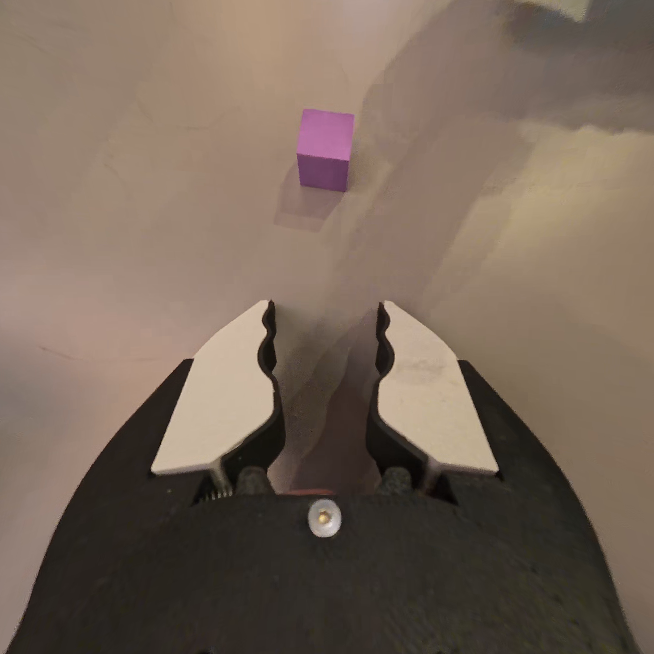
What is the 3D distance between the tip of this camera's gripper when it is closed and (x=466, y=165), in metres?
0.117

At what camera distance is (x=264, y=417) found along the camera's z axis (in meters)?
0.071

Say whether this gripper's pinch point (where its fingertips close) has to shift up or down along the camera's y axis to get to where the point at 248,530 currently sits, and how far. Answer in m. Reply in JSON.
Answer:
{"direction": "down", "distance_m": 0.046}

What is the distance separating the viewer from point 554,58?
0.169 m

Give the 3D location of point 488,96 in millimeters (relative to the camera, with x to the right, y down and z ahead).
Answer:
(97, -138, 165)

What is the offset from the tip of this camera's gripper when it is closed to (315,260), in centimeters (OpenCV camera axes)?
(-0.6, -2.6, 0.7)

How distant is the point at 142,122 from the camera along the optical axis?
0.524ft

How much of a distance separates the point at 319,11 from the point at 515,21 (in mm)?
123

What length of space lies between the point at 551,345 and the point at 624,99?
0.160 metres

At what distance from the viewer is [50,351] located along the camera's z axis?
14.1 cm

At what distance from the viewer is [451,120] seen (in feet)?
0.533

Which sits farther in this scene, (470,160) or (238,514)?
(470,160)

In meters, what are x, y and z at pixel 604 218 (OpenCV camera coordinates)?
(0.157, -0.061, 0.155)

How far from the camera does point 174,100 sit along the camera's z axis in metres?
0.162

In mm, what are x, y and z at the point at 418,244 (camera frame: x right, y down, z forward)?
(51, -45, 152)

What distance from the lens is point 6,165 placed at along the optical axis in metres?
0.155

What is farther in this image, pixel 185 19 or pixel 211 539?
pixel 185 19

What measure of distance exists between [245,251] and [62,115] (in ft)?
0.447

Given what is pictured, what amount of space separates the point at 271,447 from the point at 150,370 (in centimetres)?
10.2

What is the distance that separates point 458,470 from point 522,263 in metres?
0.137

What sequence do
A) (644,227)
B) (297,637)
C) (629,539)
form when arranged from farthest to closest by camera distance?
(644,227) > (629,539) > (297,637)

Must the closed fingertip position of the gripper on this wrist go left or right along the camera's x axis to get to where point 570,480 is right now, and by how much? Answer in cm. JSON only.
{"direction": "right", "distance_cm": 11.9}

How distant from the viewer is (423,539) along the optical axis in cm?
4.6

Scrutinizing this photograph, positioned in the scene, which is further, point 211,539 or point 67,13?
point 67,13

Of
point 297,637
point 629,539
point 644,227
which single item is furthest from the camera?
point 644,227

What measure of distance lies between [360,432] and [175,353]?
0.338 feet

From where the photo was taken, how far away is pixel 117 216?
0.152m
